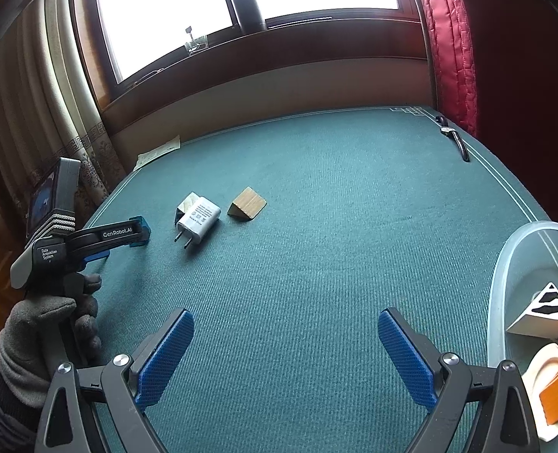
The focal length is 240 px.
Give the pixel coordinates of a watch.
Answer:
(454,138)

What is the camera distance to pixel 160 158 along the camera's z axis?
530 mm

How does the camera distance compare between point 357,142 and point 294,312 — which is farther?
point 357,142

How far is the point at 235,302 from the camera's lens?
6.84 inches

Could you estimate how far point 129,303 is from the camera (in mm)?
197

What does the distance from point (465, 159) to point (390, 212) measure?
17.4 cm

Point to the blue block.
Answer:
(139, 222)

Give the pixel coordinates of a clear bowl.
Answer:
(516, 260)

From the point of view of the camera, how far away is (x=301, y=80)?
0.499m

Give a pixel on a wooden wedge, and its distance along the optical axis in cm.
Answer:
(248,205), 24.9 cm

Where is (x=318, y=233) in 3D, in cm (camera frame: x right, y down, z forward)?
(3.5, 0.6, 20.8)

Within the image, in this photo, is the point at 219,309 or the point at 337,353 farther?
the point at 219,309

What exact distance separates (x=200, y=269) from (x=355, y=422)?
0.179 meters

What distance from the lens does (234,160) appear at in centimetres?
38.1

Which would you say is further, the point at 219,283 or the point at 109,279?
the point at 109,279

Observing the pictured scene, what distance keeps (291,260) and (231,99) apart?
1.730 ft

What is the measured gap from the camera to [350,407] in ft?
0.323

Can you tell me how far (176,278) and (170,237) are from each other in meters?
0.073

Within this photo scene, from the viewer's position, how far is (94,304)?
15.6cm

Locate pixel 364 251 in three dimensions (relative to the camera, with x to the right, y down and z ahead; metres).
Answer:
(0.069, 0.020, 0.179)

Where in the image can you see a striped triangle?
(550, 306)

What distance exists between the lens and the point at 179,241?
24.9cm
